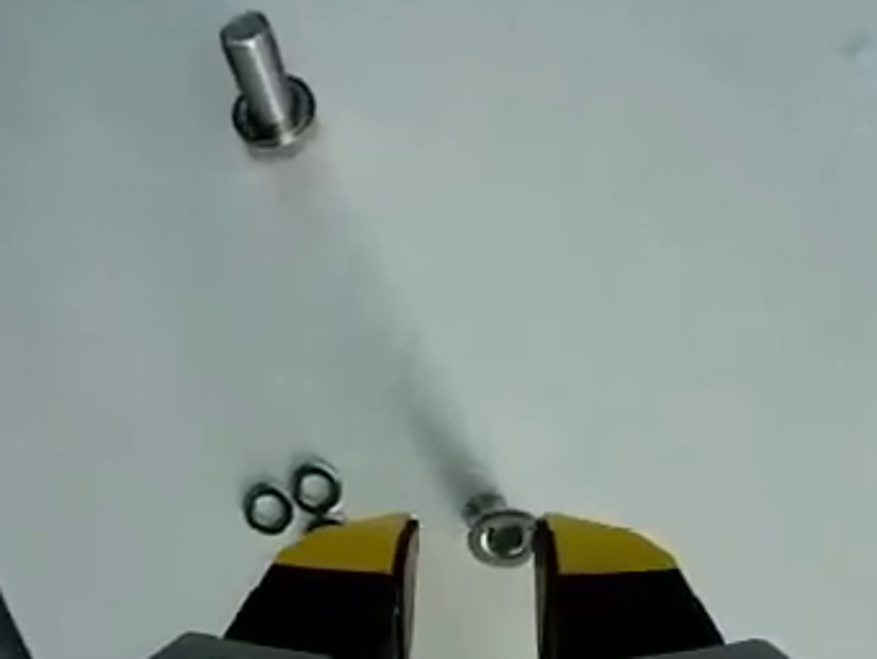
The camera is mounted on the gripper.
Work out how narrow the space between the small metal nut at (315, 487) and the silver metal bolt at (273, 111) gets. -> approximately 12.7 centimeters
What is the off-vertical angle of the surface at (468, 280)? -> approximately 90°
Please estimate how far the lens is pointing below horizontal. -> approximately 77°
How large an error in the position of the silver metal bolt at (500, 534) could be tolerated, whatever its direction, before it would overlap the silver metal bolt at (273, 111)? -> approximately 15.8 centimeters
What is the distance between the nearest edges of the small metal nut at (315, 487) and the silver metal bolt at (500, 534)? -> approximately 4.5 centimeters
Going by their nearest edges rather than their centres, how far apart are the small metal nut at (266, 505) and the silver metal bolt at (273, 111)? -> approximately 13.3 centimeters
